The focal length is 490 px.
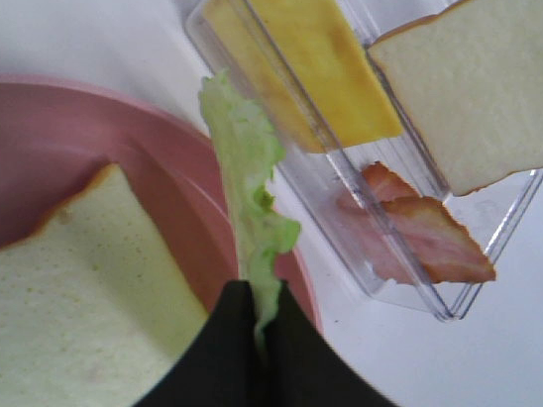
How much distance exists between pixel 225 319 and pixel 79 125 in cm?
11.2

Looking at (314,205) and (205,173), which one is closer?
(205,173)

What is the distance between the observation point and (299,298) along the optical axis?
213mm

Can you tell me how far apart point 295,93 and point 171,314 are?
99mm

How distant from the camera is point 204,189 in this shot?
0.669 feet

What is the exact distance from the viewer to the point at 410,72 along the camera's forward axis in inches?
11.05

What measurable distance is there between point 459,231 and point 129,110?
12.9 cm

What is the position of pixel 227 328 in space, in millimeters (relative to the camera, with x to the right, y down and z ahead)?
(-8, 24, 93)

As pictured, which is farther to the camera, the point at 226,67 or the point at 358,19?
the point at 358,19

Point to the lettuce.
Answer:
(245,178)

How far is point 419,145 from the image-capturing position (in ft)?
0.999

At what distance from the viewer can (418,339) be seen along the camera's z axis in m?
0.290

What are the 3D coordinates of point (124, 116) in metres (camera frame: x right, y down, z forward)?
(-0.054, -0.032, 0.177)

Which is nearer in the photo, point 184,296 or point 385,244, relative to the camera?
point 184,296

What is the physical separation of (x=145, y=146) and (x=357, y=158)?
132 mm

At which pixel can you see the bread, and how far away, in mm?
(56, 318), 157 mm

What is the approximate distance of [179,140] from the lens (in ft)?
0.616

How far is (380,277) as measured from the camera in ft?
0.826

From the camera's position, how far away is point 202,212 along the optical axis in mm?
208
